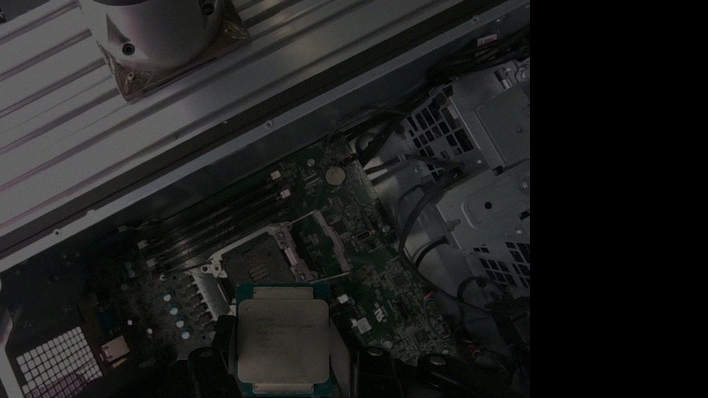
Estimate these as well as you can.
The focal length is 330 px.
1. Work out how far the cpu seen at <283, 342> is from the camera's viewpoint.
The depth is 0.152 m.
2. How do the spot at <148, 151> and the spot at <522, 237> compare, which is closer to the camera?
The spot at <522, 237>, by the look of it.
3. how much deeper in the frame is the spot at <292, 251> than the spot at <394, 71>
Roughly 0.125 m.
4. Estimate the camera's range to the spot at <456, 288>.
I'd say 0.339 m.
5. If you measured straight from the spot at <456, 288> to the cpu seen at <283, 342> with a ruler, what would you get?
Roughly 0.269 m in a straight line.
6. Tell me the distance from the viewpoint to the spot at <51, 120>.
It's roughly 0.370 m from the lens.
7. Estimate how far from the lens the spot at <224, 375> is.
0.100 m from the camera.
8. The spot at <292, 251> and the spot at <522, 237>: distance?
Just about 0.191 m.
